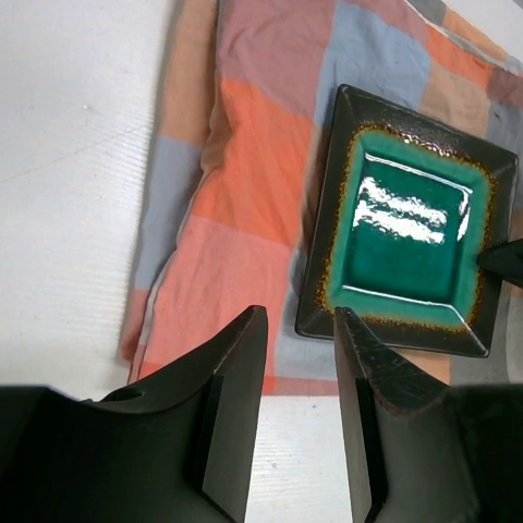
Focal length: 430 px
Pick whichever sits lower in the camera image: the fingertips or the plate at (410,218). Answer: the fingertips
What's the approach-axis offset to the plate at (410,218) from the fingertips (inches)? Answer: 8.0 in
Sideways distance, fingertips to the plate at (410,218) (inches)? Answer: 3.7 in right
